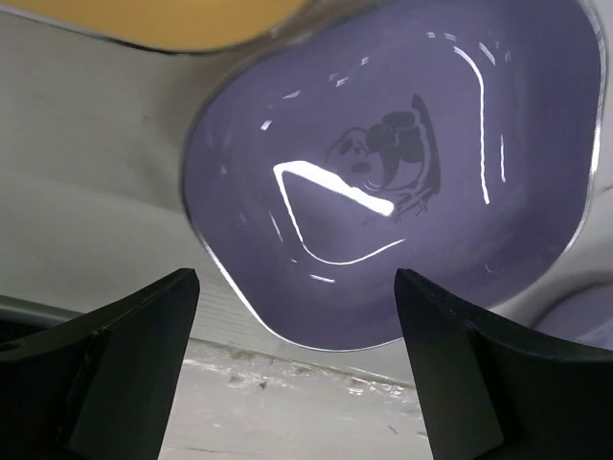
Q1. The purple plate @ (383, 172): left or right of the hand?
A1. Right

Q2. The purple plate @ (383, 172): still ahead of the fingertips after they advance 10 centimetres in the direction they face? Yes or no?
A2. No

